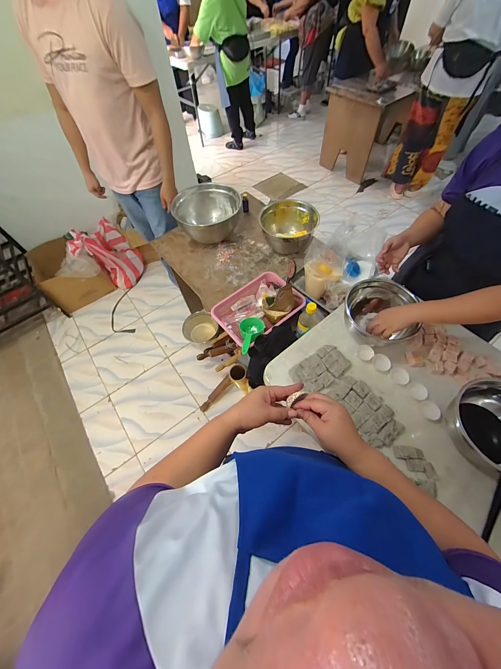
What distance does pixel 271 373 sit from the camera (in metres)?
0.764

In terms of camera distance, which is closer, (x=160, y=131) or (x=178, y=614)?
(x=178, y=614)

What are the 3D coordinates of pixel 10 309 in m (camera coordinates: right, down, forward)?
(-1.717, -0.178, 1.795)

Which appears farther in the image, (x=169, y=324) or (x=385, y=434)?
(x=169, y=324)

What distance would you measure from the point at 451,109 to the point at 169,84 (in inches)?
78.49

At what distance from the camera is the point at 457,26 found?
1.520 m

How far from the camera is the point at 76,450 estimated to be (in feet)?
4.543

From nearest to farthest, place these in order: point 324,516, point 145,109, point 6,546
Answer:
point 324,516
point 145,109
point 6,546

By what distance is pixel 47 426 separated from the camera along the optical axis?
1.485m

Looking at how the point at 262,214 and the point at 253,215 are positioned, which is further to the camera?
the point at 253,215

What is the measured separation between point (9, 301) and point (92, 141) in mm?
1372

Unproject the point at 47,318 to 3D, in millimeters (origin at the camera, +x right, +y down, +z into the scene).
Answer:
(-1532, -123, 1891)

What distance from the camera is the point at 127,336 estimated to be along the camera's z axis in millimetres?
1757

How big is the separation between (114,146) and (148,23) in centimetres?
90.7

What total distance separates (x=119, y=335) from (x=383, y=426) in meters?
1.701

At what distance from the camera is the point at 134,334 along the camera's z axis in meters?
1.765

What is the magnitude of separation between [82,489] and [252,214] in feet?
5.534

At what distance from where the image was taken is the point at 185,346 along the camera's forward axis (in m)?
1.665

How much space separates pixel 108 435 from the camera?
4.645ft

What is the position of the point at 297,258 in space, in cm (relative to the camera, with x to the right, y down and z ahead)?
(22.1, -35.8, 117.7)

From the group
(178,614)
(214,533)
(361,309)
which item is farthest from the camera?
(361,309)

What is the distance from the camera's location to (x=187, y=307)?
1.776 metres

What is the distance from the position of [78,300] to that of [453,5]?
10.055 feet
